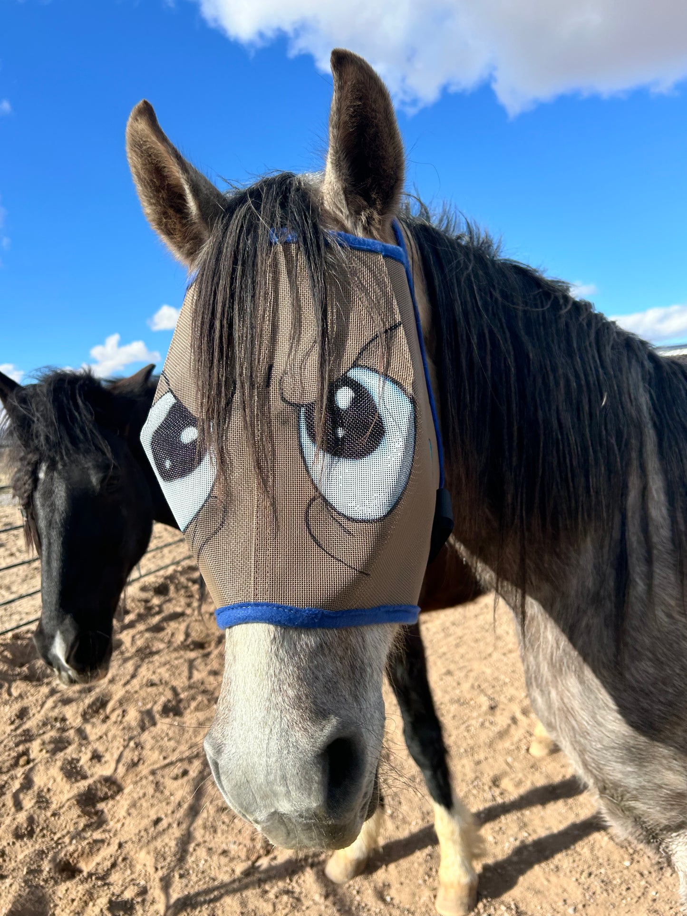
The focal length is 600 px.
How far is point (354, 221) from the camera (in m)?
0.65
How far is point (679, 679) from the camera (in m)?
0.77
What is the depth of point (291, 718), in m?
0.50
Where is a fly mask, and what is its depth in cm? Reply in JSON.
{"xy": [320, 469], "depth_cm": 54.2}
